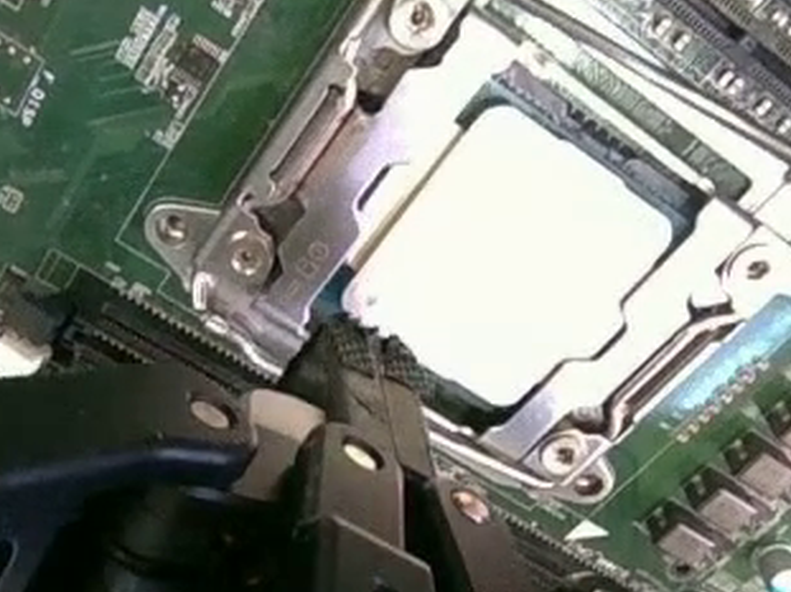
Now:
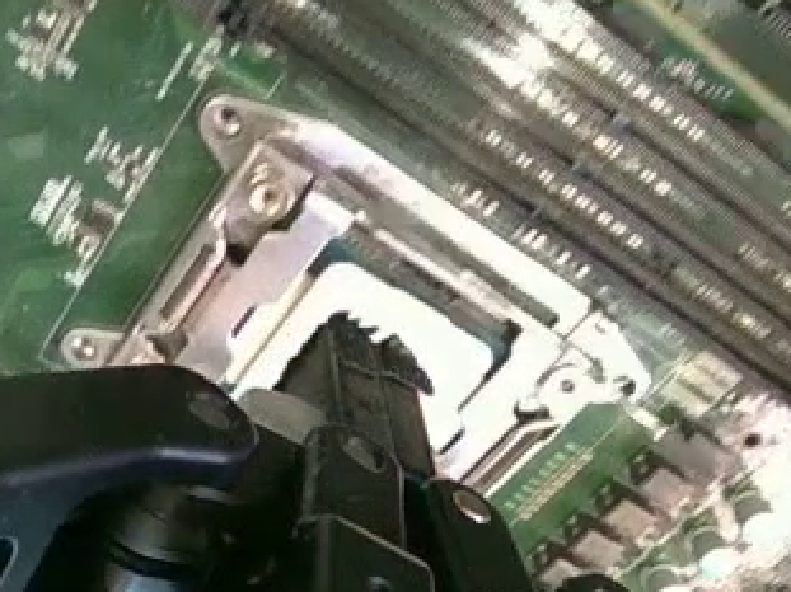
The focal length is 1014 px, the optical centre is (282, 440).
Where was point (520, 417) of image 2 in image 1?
[693, 313]
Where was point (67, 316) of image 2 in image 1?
[153, 187]
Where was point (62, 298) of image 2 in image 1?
[149, 164]
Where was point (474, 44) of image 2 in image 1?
out of view
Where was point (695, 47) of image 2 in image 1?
out of view
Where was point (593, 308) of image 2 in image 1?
out of view
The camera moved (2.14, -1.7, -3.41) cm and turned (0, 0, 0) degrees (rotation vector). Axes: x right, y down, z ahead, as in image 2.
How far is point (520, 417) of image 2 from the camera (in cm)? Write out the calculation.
In image 1: (693, 313)
Lens distortion: small
Corrected for the turn = (693, 313) rotated by (0, 0, 0) degrees = (693, 313)
Shift in x = 693 − 520 = 173 px
Pixels from centre = 693 − 282 = 411 px
Depth = (focal length × move right − pixels from centre × move ahead) / shift = (1014 × 2.14 − 411 × (-3.41)) / 173 = (2169.96 − (-1401.51)) / 173 = 3571.47 / 173 = 20.6 cm
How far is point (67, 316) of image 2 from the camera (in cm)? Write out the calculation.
In image 1: (153, 187)
Lens distortion: small
Corrected for the turn = (153, 187) rotated by (0, 0, 0) degrees = (153, 187)
Shift in y = 187 − 316 = -129 px
Pixels from centre = 187 − 440 = -253 px
Depth = (focal length × move down − pixels from centre × move ahead) / shift = (1014 × (-1.7) − (-253) × (-3.41)) / (-129) = (-1723.8 − 862.73) / (-129) = -2586.53 / (-129) = 20.1 cm
